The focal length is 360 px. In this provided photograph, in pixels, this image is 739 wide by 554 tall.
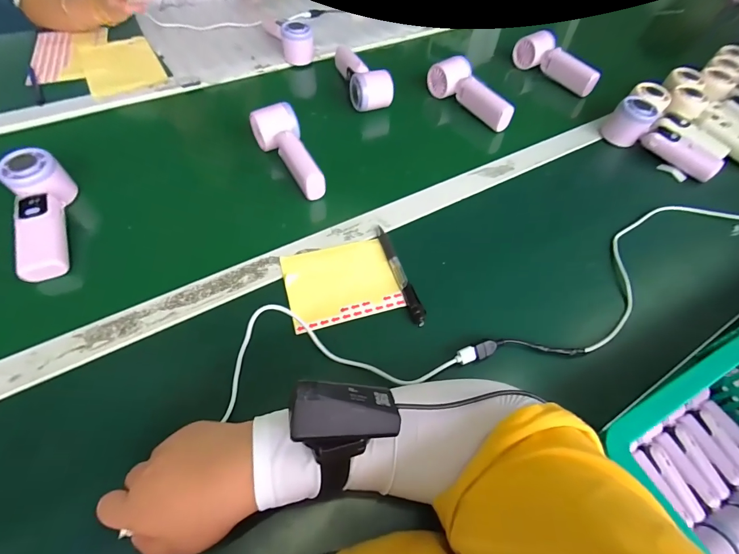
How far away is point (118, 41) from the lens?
0.702 m

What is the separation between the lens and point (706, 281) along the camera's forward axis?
0.516m

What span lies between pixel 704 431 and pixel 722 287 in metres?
0.253

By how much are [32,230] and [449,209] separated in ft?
1.614

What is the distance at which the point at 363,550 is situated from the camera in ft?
0.752

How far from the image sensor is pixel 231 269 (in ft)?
1.369

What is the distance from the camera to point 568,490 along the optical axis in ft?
0.595

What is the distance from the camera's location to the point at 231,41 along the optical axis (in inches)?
28.49

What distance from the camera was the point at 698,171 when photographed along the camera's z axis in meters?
0.541

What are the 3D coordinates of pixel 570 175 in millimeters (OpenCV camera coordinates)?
(302, -153, 545)

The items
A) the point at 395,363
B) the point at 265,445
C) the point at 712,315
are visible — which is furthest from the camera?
the point at 712,315

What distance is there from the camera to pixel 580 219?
19.35 inches

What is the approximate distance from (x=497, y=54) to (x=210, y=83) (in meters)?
0.854

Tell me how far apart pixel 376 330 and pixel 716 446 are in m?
0.600

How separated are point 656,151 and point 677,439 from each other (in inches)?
17.83

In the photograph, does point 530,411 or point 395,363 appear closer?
point 530,411

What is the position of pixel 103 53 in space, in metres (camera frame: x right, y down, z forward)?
(-0.488, -0.411, 0.666)

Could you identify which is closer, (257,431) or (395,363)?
(257,431)

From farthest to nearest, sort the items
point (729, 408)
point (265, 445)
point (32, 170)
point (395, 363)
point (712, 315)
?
point (729, 408) > point (712, 315) > point (32, 170) > point (395, 363) > point (265, 445)

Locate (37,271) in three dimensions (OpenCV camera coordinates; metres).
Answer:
(-0.350, -0.006, 0.383)

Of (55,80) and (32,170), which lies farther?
(55,80)

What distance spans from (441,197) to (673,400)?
1.074 feet

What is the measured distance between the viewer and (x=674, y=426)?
1.908 ft
